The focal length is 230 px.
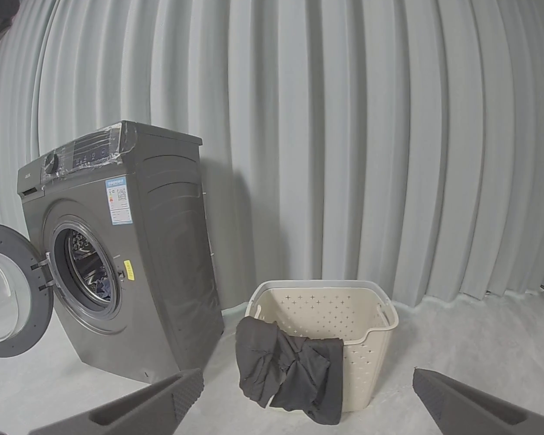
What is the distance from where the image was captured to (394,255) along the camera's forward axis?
0.982 metres

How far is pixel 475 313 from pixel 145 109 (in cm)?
201.9

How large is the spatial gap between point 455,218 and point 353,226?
0.549 metres

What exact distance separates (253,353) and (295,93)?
95.4 centimetres

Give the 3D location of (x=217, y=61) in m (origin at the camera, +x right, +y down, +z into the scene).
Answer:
(-0.258, -0.704, 0.932)

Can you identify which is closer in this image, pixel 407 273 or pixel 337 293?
pixel 337 293

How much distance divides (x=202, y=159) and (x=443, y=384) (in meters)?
1.039

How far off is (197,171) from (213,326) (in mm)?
619

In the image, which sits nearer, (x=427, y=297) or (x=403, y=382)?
(x=403, y=382)

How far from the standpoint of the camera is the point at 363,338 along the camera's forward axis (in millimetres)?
428

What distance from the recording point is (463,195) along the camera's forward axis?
86.7 cm

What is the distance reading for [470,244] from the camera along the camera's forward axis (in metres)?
0.897

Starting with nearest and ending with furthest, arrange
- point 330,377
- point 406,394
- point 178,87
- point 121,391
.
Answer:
point 330,377
point 406,394
point 121,391
point 178,87

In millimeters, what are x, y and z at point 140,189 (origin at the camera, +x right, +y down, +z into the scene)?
(-322, -77, 527)

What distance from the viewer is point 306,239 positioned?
38.92 inches

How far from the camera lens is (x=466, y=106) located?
790 mm

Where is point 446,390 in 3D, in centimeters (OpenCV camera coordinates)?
(6.5, 6.3, 5.2)

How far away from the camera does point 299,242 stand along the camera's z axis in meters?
1.021

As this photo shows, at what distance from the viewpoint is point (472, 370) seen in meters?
0.516

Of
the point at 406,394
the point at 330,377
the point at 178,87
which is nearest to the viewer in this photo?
the point at 330,377

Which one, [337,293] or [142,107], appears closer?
[337,293]

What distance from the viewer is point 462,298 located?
0.985 metres

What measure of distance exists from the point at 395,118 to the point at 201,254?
0.957 meters
